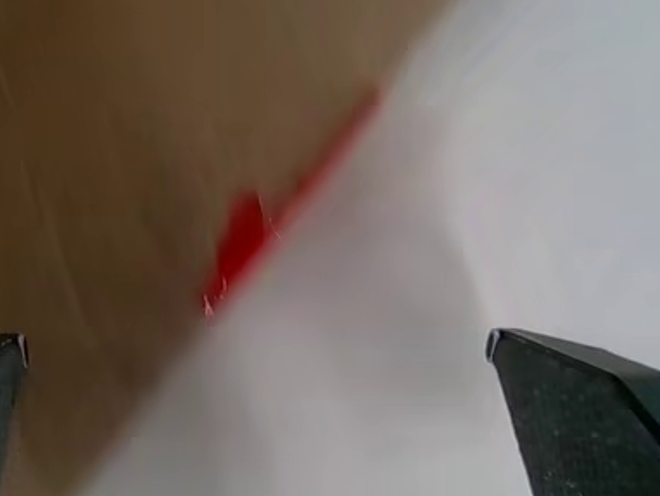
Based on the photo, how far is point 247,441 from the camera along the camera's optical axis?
11.4 cm

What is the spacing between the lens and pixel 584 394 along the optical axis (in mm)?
83

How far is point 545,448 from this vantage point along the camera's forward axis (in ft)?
0.298

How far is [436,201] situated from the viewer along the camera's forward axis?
0.127m

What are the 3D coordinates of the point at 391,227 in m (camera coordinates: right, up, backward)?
(0.010, 0.004, -0.124)

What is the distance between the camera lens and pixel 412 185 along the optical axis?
126mm

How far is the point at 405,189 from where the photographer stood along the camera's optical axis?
126 millimetres

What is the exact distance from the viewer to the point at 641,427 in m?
0.072

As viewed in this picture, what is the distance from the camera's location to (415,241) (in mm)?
125

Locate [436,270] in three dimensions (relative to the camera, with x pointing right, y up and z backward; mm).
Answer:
(18, -4, -125)

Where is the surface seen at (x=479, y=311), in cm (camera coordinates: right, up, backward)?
(2.6, -1.1, -12.4)

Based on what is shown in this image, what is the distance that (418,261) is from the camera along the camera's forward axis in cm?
12.4
